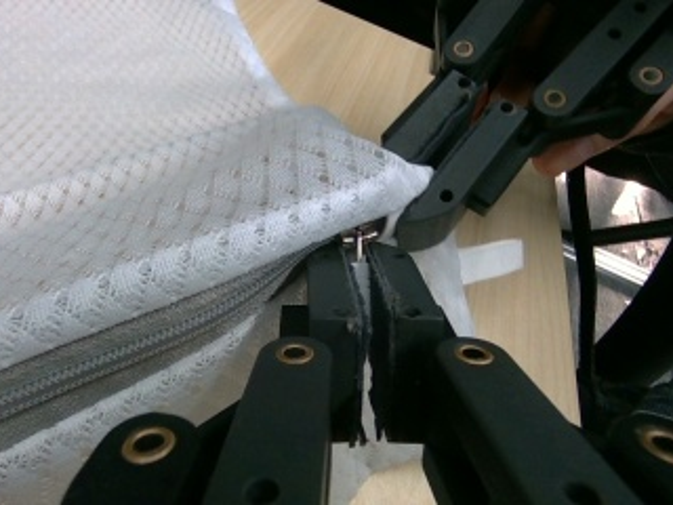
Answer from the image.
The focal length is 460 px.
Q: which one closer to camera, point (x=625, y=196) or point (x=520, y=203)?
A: point (x=520, y=203)
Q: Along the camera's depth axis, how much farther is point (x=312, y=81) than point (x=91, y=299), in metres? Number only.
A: 0.185
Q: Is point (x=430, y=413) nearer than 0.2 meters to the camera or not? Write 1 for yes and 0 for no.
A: 1
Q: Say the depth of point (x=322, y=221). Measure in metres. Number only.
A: 0.095
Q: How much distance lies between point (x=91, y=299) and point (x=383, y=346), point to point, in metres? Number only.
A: 0.056
